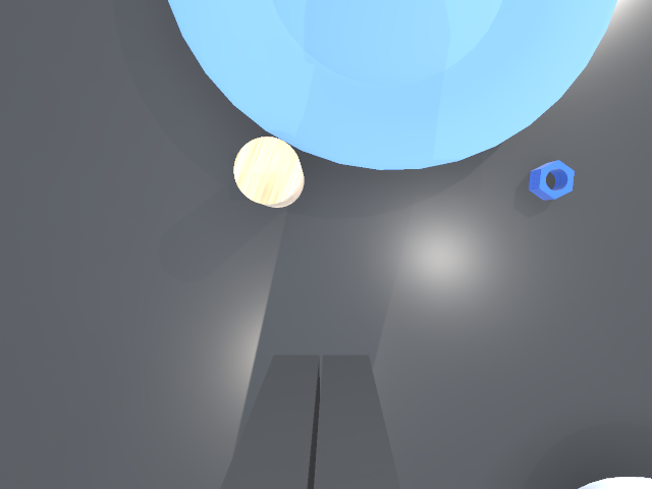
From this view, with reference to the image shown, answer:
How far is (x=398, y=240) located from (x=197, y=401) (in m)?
0.157

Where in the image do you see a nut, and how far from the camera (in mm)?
(559, 176), 202 mm

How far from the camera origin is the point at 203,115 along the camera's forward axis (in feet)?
0.654

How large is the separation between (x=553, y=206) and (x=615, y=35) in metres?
0.105

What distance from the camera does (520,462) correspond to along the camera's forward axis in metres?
0.218

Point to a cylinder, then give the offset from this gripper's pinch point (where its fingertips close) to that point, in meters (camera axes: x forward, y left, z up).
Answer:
[269,172], offset (0.060, 0.026, 0.078)

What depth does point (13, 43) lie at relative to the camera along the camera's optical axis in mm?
194

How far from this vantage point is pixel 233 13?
184mm

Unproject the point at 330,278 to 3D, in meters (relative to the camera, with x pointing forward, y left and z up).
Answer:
(0.207, -0.003, -0.021)

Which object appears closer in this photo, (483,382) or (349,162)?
(349,162)

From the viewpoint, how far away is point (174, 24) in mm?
196

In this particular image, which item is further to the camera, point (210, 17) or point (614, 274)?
point (614, 274)

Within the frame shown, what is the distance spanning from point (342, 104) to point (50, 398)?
24.5cm

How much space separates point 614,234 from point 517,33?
133 millimetres

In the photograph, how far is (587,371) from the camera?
0.215m

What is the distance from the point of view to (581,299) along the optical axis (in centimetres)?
21.2

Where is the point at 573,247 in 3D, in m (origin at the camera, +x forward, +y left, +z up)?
(0.210, -0.150, -0.002)

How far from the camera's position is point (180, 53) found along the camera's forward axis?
0.646ft
